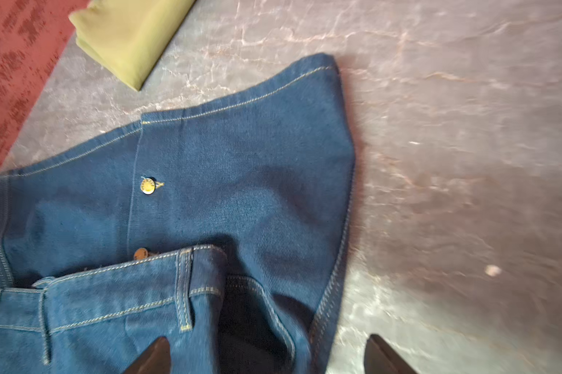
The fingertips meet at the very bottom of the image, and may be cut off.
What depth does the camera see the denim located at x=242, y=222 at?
Along the camera's viewing axis, the denim is 21.2 cm out.
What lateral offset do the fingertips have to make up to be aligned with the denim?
To line the gripper up with the denim, it needs to move 2.0 cm to the left.
